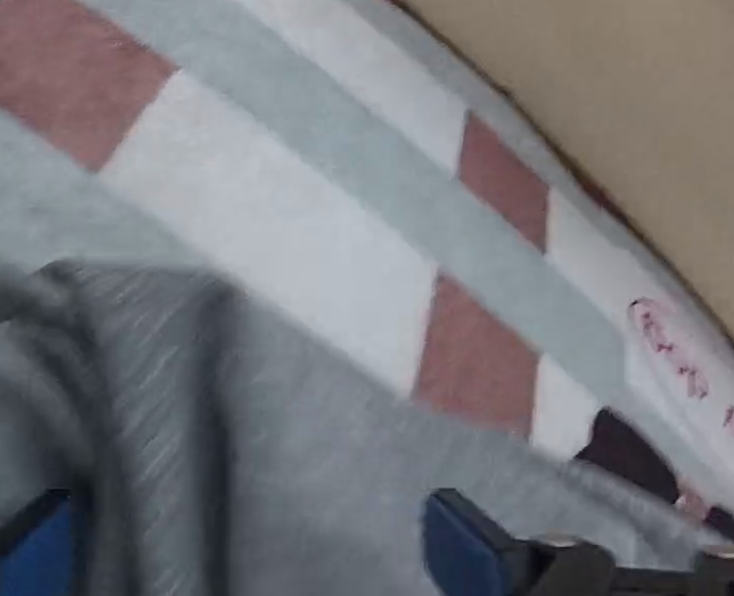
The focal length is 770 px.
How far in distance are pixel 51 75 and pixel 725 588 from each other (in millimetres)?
229

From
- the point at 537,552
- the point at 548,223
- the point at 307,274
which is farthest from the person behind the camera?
the point at 548,223

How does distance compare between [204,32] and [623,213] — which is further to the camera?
[623,213]

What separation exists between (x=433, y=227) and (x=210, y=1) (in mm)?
135

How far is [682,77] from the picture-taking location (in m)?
0.396

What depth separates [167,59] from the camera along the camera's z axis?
267 millimetres

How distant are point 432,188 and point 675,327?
0.228m

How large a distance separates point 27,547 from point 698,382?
0.456m

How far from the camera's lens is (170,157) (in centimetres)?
24.5

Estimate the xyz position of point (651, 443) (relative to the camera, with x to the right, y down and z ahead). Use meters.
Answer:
(0.154, 0.074, 0.388)

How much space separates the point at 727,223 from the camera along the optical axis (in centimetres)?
45.2

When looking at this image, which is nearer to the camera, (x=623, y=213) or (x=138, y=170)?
(x=138, y=170)

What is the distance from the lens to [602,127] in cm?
43.1

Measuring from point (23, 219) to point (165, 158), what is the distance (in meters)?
0.062

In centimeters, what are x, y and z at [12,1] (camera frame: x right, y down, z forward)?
(-11.5, -10.4, 22.8)

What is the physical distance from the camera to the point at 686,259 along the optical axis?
47.9 centimetres

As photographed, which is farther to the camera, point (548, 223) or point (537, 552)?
point (548, 223)

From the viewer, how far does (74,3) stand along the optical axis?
24.8cm

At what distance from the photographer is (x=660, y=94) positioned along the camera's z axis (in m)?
0.407

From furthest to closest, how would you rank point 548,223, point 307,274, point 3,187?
point 548,223
point 307,274
point 3,187

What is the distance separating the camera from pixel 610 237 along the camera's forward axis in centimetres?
46.5

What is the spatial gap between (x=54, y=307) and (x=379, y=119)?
217 mm

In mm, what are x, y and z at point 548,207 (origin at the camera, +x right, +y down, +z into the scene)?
(103, -52, 423)
